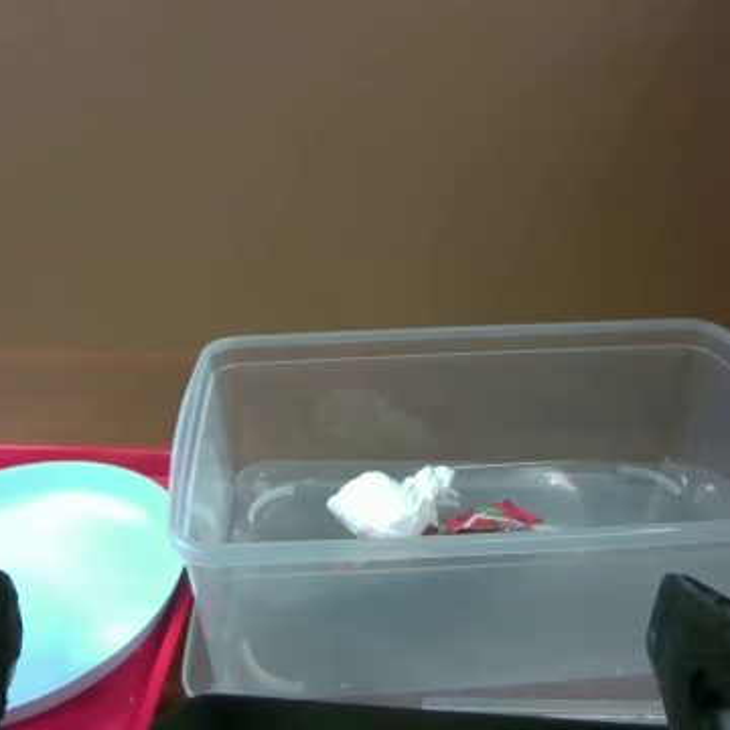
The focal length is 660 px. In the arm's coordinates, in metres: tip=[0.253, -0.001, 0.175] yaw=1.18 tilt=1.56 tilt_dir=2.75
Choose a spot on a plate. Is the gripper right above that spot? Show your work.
Plate: pixel (59, 524)
Spot straight below the gripper: below the picture
Offset right in the picture ≈ -0.163 m
Offset up in the picture ≈ 0.238 m
Picture right, in the arm's axes = (cos(yaw), sin(yaw)) = (cos(1.18), sin(1.18)) = (0.381, 0.925)
Picture up, in the arm's axes = (-sin(yaw), cos(yaw)) = (-0.925, 0.381)
Move = offset right × picture right + offset up × picture up = -0.163 × (0.381, 0.925) + 0.238 × (-0.925, 0.381) = (-0.282, -0.060) m
Goal = tip + move = (0.253, -0.001) + (-0.282, -0.060) = (-0.029, -0.061) m
Length of the move = √((-0.282)² + (-0.060)²) = 0.288 m
Lined up (within 0.02 m)? 0.288 ≥ 0.02, so no
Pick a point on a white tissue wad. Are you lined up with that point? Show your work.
White tissue wad: pixel (384, 507)
Spot straight below the gripper: below the picture
Offset right in the picture ≈ 0.026 m
Offset up in the picture ≈ 0.223 m
Picture right, in the arm's axes = (cos(yaw), sin(yaw)) = (cos(1.18), sin(1.18)) = (0.381, 0.925)
Picture up, in the arm's axes = (-sin(yaw), cos(yaw)) = (-0.925, 0.381)
Move = offset right × picture right + offset up × picture up = 0.026 × (0.381, 0.925) + 0.223 × (-0.925, 0.381) = (-0.196, 0.109) m
Goal = tip + move = (0.253, -0.001) + (-0.196, 0.109) = (0.057, 0.108) m
Length of the move = √((-0.196)² + 0.109²) = 0.224 m
Lined up (within 0.02 m)? 0.224 ≥ 0.02, so no
